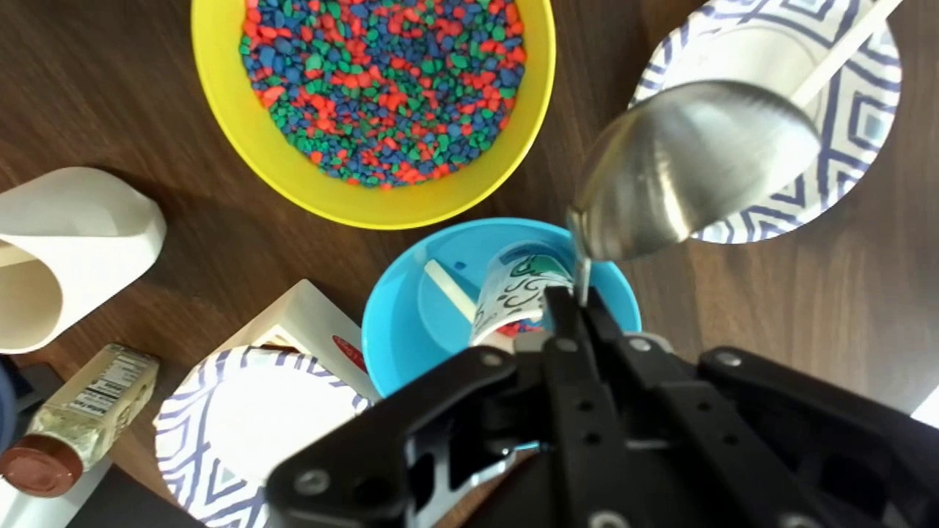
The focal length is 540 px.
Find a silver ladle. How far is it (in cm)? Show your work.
Location: (693, 165)
Edge pixels: (650, 97), (715, 223)
Size in the image = √((715 − 650)² + (223 − 97)²) = 142 px
Physical size ≈ 3.5 cm
Distance = focal length × physical size / size in the image = 540 × 3.5 / 142 = 13.3 cm
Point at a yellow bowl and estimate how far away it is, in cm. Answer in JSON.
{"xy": [381, 209], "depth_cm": 30.9}
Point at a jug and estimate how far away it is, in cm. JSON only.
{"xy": [103, 265], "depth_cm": 29.1}
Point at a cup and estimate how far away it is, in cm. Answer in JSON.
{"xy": [517, 292], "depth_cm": 29.1}
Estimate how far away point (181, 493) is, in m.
0.353
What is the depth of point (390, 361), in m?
0.362
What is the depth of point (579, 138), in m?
0.345
